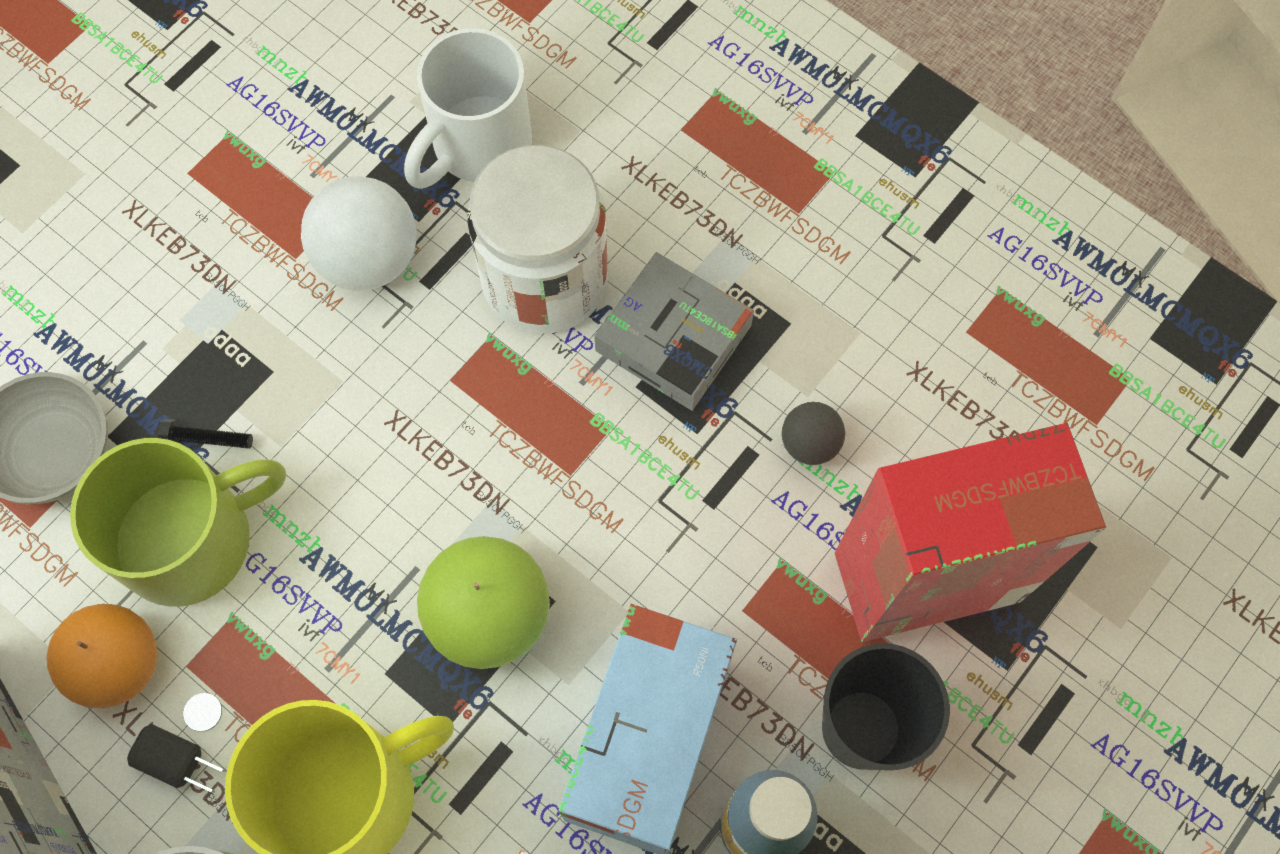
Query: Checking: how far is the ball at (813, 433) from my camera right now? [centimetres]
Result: 89.2 cm
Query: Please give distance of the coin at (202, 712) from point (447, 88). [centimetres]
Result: 43.7 cm
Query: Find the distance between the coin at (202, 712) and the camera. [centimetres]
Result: 87.0 cm
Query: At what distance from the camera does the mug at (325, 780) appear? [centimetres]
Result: 85.5 cm
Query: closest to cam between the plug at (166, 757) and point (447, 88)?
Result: the plug at (166, 757)
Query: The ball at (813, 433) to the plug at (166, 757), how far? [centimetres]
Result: 42.9 cm
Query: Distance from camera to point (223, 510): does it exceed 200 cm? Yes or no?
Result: no
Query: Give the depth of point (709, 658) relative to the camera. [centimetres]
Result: 81.0 cm
